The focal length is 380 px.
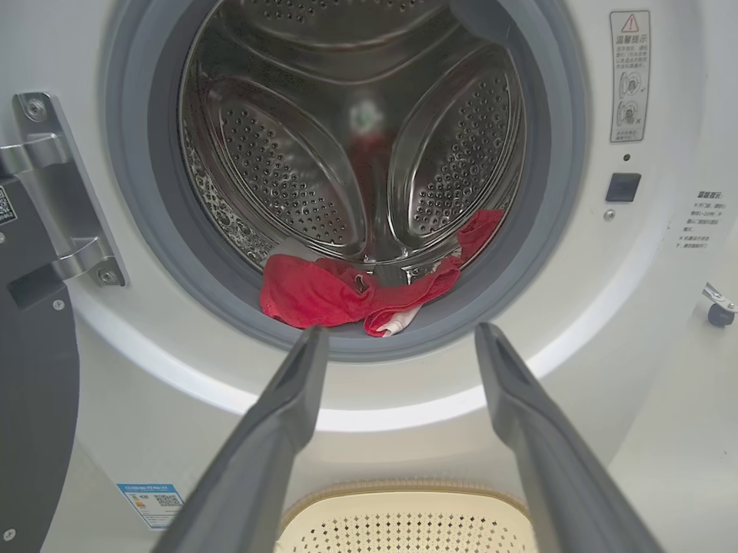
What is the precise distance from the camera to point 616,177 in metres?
0.273

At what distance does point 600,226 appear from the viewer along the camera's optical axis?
0.292 m

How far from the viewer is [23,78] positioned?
0.806 feet

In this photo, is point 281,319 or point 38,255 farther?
point 281,319

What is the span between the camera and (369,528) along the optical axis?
43.8 cm

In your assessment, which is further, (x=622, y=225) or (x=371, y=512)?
(x=371, y=512)

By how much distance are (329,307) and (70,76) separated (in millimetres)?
242

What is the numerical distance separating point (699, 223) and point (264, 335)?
382 millimetres

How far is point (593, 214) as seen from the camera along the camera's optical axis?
0.291 meters

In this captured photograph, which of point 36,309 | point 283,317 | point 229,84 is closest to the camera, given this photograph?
point 36,309

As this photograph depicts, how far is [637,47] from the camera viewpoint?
0.762 ft

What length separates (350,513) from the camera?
0.432m

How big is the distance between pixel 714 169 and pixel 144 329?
47.7 centimetres

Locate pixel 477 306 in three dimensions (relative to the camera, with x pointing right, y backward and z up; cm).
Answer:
(9.8, -33.4, -2.7)

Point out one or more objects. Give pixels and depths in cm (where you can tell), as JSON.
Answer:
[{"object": "dimpled steel drum", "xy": [456, 154]}, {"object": "metal hinge", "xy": [64, 193], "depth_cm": 27.6}]

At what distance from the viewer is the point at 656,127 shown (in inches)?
9.87

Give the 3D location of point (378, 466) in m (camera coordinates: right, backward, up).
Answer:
(0.011, -0.413, -0.217)

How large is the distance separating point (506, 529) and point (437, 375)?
224 mm
